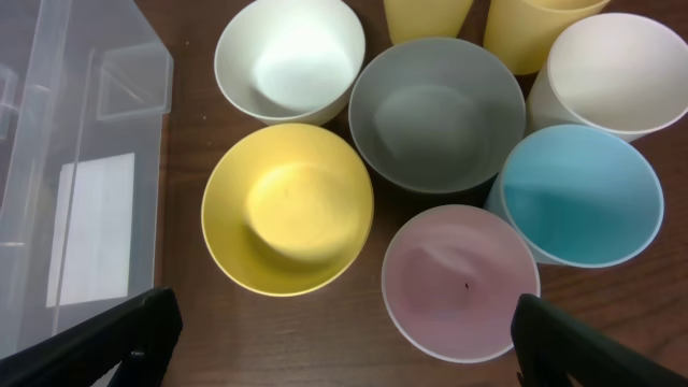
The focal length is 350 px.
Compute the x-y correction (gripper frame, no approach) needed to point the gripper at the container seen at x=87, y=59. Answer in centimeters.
Move 23.1cm to the left and 5.0cm up.
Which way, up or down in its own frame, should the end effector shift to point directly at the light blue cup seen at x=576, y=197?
It's down.
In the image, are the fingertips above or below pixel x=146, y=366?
In the image, the fingertips are above pixel x=146, y=366.
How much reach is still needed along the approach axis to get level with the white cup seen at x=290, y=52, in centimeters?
It's 26.9cm.
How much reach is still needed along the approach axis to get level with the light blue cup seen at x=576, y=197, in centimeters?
It's 13.8cm.
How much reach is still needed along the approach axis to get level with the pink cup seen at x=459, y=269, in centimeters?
It's 13.2cm.
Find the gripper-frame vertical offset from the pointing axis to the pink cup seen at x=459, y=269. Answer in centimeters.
It's 8.2cm down.
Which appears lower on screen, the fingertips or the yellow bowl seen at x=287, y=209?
In the image, the fingertips appear lower than the yellow bowl seen at x=287, y=209.
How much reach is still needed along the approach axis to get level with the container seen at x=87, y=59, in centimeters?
It's 26.0cm.
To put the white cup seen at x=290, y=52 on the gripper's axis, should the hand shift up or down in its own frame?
Go up.
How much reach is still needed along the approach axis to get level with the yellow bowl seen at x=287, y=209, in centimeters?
It's 17.5cm.
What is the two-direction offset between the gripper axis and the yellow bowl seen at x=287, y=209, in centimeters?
Move 4.4cm to the left and 5.7cm down.
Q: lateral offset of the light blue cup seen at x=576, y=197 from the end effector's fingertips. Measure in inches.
About 6.2in to the right.
